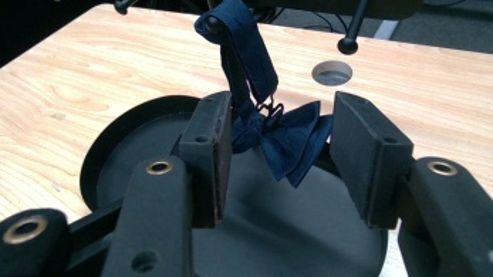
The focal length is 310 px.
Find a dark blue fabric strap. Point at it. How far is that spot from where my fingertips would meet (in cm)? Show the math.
Where the fingertips would meet: at (281, 124), depth ≈ 11.2 cm
Dark blue fabric strap: at (291, 132), depth ≈ 19.4 cm
Forward = object depth − fingertip depth = 19.4 − 11.2 = 8.2 cm
Right of the fingertips ≈ 1.3 cm
Down from the fingertips ≈ 1.0 cm
Distance = √(forward² + right² + down²) = √(8.2² + 1.3² + 1.0²) = 8.4 cm
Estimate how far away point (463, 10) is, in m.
1.475
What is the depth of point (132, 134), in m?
0.366
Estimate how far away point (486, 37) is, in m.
1.317
